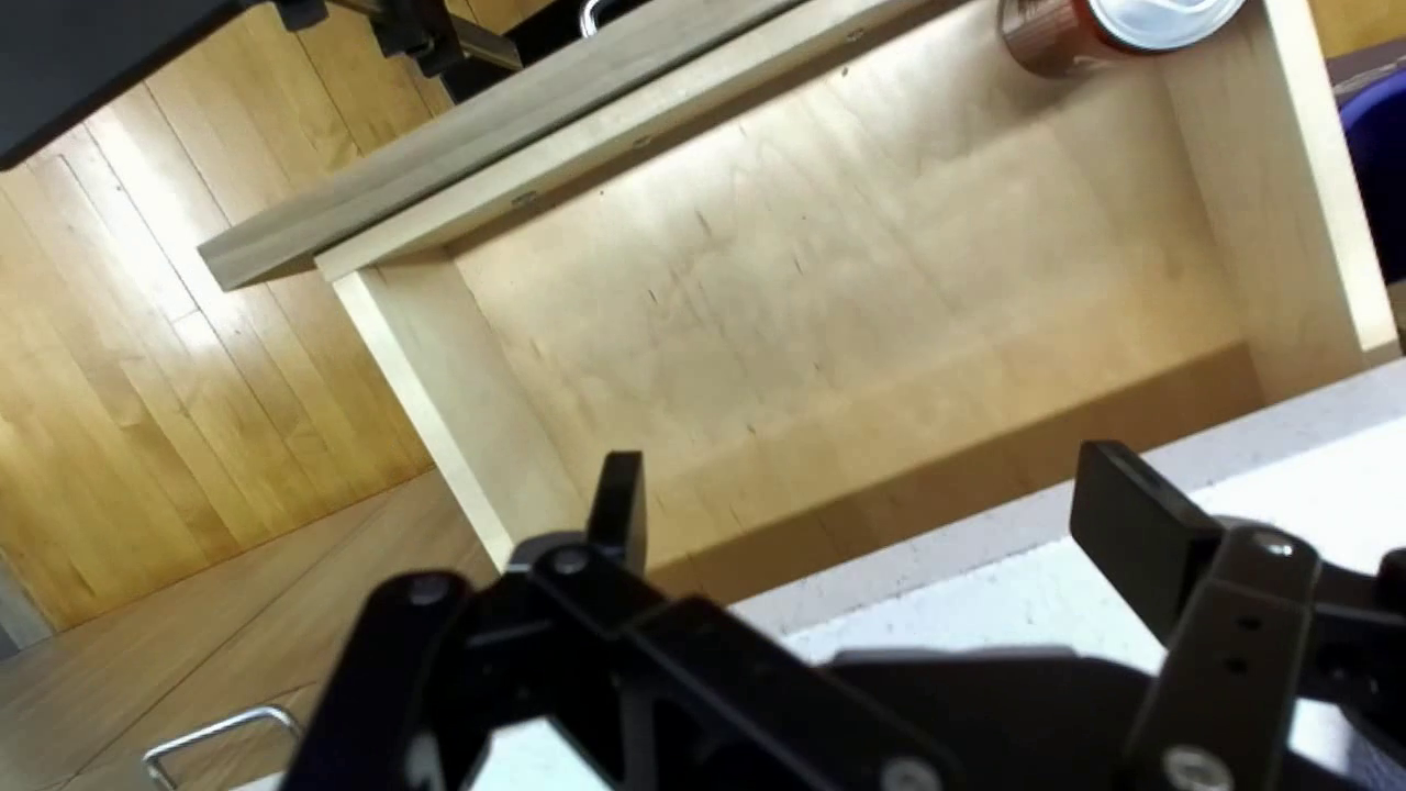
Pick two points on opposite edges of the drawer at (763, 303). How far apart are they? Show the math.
Physical span ≈ 36.3 cm
Opposite edges: (418, 430), (1331, 95)
Apparent span = √((1331 - 418)² + (430 - 95)²) = 973 px
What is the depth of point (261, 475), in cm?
131.1
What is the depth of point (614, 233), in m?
0.41
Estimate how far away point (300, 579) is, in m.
0.89
